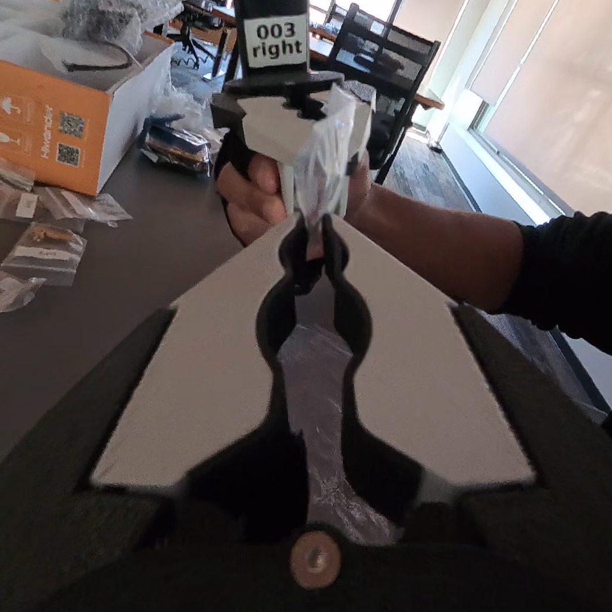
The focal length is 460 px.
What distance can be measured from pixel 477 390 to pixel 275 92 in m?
0.224

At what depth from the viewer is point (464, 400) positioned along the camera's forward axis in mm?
76

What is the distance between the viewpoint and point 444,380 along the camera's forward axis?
0.261ft

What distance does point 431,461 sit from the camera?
0.068 meters

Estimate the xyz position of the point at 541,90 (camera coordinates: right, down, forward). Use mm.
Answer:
(1835, -1688, 3348)

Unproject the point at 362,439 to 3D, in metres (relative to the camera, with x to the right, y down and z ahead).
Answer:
(0.009, 0.020, 0.073)

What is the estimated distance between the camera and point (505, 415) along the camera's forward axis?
7.4 cm

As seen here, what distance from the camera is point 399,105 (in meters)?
2.190

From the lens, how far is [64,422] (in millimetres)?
75

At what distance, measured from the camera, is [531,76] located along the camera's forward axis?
357.8 centimetres

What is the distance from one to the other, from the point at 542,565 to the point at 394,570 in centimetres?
1.9

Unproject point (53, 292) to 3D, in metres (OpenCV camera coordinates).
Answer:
(-0.151, -0.011, 0.284)

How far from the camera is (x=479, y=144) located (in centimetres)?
439.4

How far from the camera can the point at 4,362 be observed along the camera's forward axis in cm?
23.7
